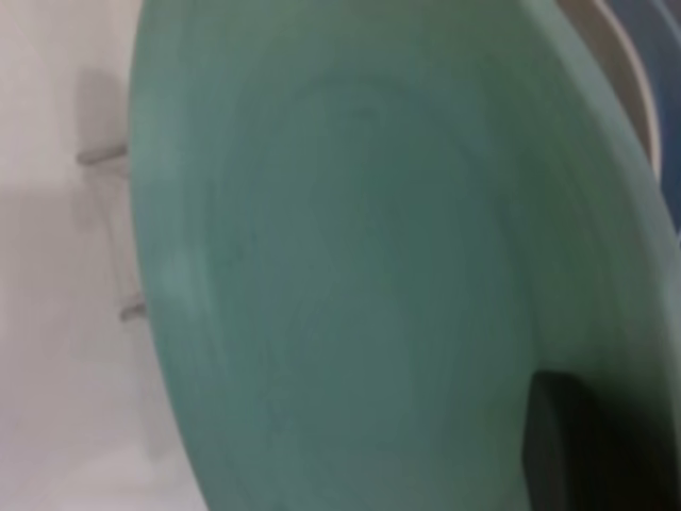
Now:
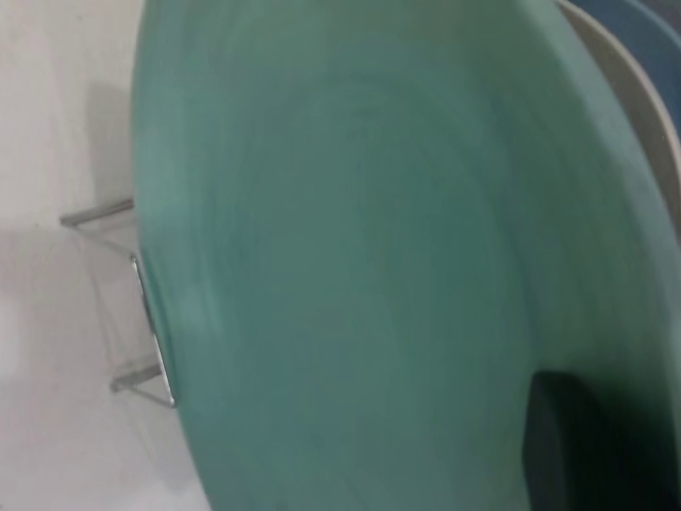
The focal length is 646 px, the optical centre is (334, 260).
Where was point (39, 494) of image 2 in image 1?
[51, 416]
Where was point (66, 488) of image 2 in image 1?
[76, 411]
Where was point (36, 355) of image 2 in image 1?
[50, 287]
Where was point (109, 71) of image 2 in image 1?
[120, 22]
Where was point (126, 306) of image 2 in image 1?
[133, 245]
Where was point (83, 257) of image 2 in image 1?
[94, 197]
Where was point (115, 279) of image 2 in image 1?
[123, 220]
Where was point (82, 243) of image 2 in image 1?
[93, 184]
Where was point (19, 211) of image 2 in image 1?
[35, 152]
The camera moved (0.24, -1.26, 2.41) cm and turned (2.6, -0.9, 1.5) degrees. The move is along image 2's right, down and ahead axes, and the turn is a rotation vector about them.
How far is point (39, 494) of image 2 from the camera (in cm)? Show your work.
Same point in image 1: (51, 416)
Lens distortion: small
Without the rotation = (51, 416) rotated by (-2.6, 0.9, -1.5) degrees = (64, 454)
Parallax in y = 454 - 494 = -40 px
Pixels from centre = 454 - 260 = 194 px
Depth = (focal length · move down - pixels from centre · move ahead) / parallax = (646 · (-1.26) - 194 · 2.41) / (-40) = (-813.96 - 467.54) / (-40) = -1281.5 / (-40) = 32.0 cm
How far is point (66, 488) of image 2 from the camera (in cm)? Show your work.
Same point in image 1: (76, 411)
Lens distortion: small
Without the rotation = (76, 411) rotated by (-2.6, 0.9, -1.5) degrees = (89, 448)
Parallax in y = 448 - 488 = -40 px
Pixels from centre = 448 - 260 = 188 px
Depth = (focal length · move down - pixels from centre · move ahead) / parallax = (646 · (-1.26) - 188 · 2.41) / (-40) = (-813.96 - 453.08) / (-40) = -1267.04 / (-40) = 31.7 cm
